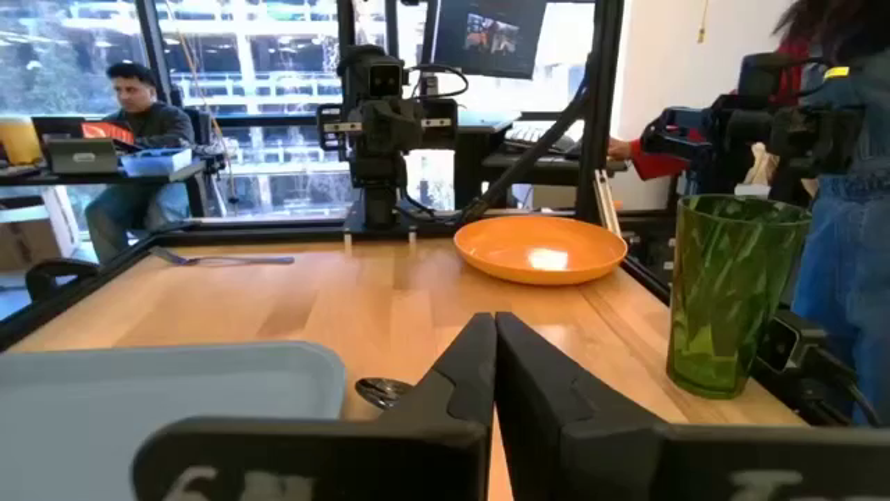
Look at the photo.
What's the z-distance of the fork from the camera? It's 71.0 centimeters away.
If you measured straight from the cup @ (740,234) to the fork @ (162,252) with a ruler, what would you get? Best guess: 77.2 centimeters.
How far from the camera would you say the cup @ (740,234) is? Close to 33.1 centimeters.
